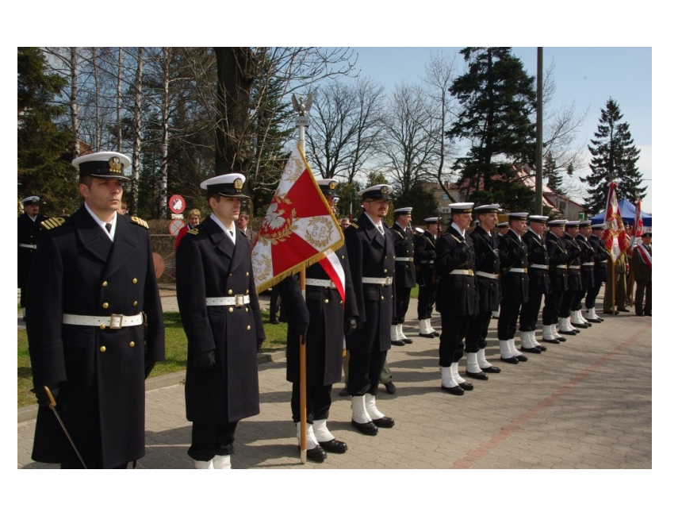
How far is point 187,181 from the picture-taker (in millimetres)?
28023

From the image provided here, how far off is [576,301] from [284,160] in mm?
7297

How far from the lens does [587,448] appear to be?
5.54 metres

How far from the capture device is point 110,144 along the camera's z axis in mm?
27317

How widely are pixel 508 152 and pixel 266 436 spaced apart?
1272 inches

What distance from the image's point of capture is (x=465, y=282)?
24.9 feet

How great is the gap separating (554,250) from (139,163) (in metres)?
19.7

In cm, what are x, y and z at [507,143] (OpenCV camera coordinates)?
(996, -672, 3451)

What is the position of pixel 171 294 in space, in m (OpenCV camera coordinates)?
(-5.06, 1.14, 17.16)

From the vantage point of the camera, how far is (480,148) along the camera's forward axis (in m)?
35.9

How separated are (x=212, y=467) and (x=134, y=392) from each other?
100 centimetres

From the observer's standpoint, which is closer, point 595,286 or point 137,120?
point 595,286

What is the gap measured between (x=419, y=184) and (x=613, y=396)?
31.3 metres

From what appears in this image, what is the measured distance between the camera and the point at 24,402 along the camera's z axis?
19.5ft

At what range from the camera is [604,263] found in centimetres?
1422

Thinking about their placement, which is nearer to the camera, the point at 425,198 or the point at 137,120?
the point at 137,120

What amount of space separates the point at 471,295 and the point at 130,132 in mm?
22713

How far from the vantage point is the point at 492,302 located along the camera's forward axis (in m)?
8.15

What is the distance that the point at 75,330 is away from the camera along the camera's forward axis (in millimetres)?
3435

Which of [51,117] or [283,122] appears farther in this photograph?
[51,117]

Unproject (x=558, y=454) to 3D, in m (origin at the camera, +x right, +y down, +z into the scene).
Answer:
(2.01, 1.83, 5.34)

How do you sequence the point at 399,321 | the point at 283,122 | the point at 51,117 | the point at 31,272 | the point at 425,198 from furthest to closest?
the point at 425,198 → the point at 51,117 → the point at 283,122 → the point at 399,321 → the point at 31,272

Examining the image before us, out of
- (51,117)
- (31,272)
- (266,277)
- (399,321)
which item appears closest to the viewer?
(31,272)
